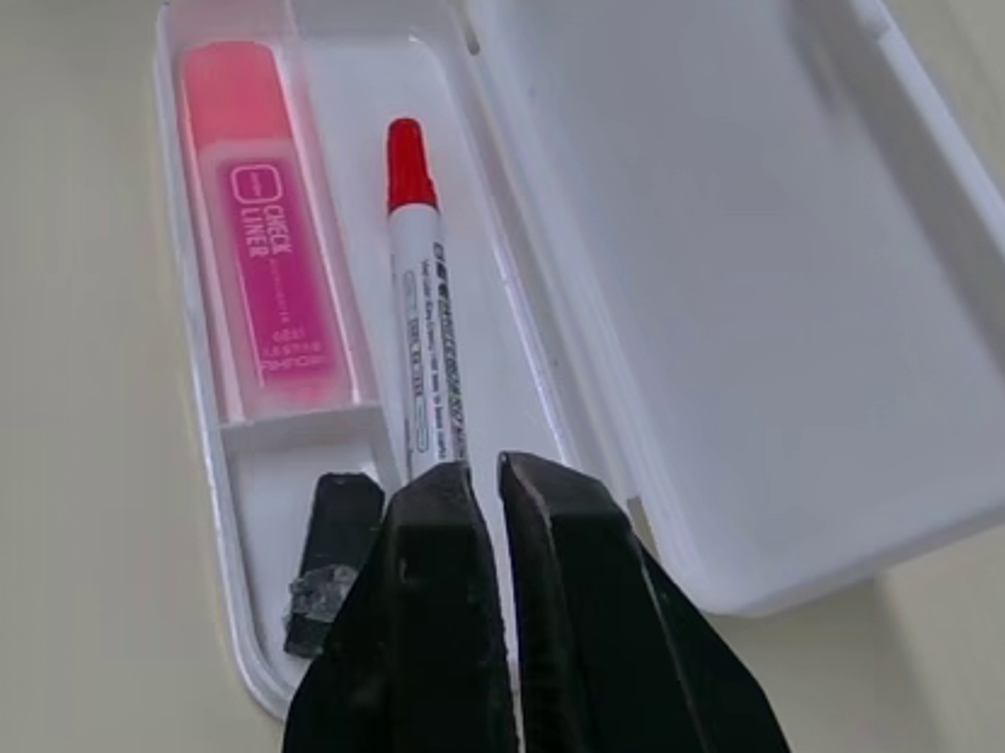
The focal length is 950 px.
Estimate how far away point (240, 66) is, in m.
0.261
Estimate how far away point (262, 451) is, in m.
0.213
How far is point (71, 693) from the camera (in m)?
0.186
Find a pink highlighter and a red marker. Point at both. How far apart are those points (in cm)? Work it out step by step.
Pink highlighter: pixel (272, 291), depth ≈ 22.4 cm
Red marker: pixel (422, 299), depth ≈ 23.5 cm
Offset across the image ≈ 3.6 cm
Depth offset = 23.5 − 22.4 = 1.1 cm
Total distance = √(offset across the image² + depth offset²) = √(3.6² + 1.1²) = 3.8 cm
